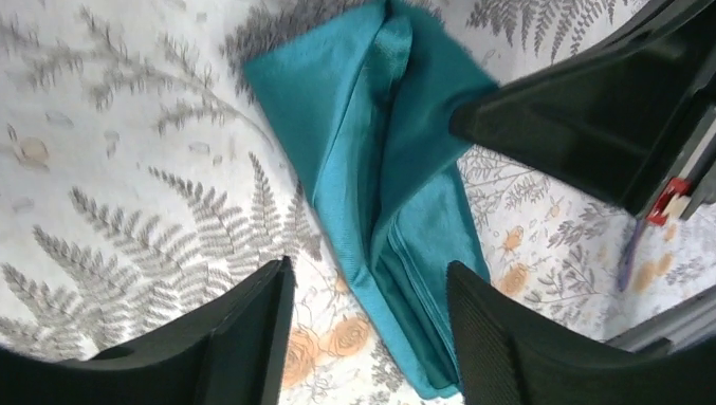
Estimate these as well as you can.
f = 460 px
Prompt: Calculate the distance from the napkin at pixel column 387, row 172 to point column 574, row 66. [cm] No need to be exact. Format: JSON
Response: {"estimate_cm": 10}

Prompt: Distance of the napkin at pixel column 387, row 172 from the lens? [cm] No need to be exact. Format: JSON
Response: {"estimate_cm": 23}

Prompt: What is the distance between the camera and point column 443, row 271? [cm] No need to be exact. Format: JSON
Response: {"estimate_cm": 28}

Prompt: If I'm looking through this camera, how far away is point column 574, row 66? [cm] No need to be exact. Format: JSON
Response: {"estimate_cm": 18}

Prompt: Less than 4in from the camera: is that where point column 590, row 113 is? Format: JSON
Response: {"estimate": false}

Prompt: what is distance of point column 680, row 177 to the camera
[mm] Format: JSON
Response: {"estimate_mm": 166}

